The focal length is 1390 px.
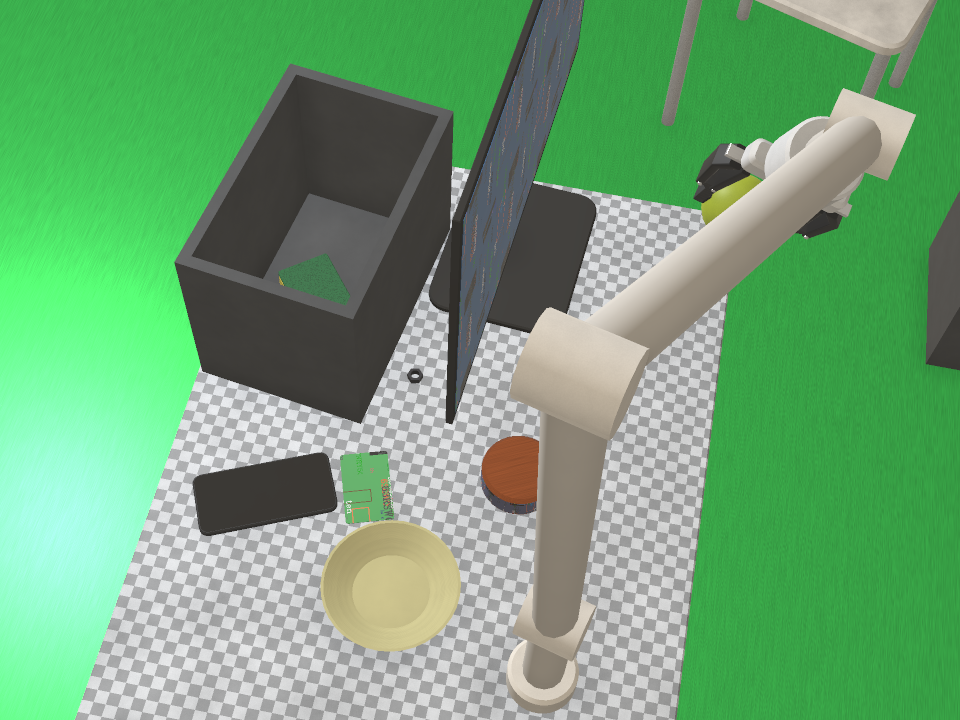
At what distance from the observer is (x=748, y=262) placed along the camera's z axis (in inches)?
35.59

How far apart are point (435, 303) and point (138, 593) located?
487mm

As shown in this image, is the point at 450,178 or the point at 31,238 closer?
the point at 450,178

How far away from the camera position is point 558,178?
2.939 m

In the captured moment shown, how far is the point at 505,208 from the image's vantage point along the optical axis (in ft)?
4.905

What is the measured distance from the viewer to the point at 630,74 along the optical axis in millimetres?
3102

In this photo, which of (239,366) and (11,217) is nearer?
(239,366)

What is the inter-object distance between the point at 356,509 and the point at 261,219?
361 mm

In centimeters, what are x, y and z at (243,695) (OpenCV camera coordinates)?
(-24.4, 34.5, 143.0)

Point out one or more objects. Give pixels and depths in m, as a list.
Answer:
- can [511, 474]: 1.535 m
- monitor [503, 200]: 1.461 m

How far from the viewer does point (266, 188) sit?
5.278 feet

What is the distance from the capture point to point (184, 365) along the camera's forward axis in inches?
104.89

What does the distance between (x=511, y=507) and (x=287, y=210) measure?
47.5cm

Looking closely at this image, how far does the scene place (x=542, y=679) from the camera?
4.544ft

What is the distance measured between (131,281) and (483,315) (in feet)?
4.611

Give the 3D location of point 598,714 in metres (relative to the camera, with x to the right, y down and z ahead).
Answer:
(0.122, 0.366, 1.433)

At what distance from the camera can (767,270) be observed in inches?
111.54

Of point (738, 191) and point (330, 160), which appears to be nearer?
point (738, 191)
